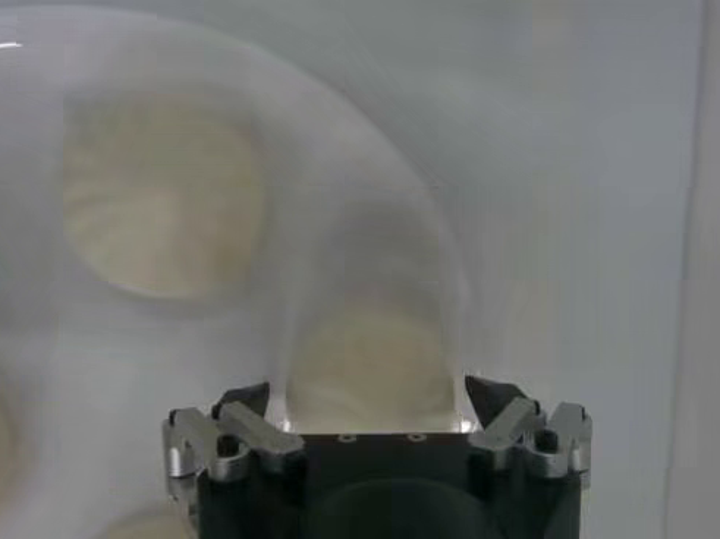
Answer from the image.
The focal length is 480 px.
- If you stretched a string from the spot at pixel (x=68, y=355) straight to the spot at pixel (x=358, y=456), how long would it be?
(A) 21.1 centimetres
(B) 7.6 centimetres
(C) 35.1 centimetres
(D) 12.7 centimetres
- (D)
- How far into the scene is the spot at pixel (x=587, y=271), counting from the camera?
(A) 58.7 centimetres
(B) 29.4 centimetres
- (B)
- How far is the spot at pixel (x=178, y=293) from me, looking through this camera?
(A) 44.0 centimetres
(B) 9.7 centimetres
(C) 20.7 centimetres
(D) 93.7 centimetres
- (C)
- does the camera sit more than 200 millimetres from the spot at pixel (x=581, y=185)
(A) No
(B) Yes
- (B)
